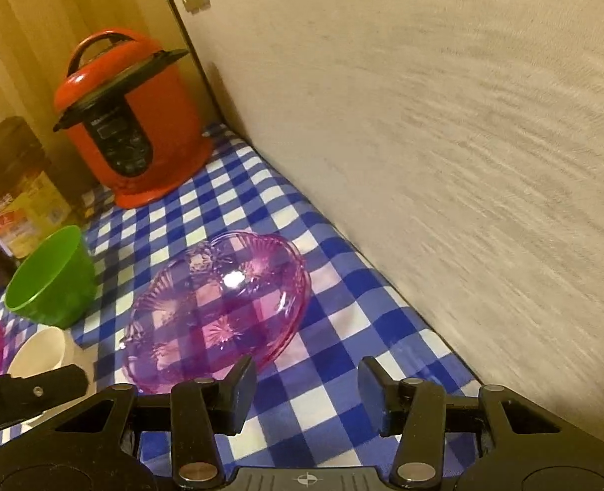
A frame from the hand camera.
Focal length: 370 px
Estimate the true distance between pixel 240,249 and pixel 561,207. About 34 cm.
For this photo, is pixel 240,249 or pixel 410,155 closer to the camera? Pixel 410,155.
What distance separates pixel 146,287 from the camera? About 42 cm.
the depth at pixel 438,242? About 20 cm.
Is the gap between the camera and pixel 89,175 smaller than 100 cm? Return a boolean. True
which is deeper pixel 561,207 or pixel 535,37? Pixel 561,207.
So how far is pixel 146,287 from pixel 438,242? About 34 cm.
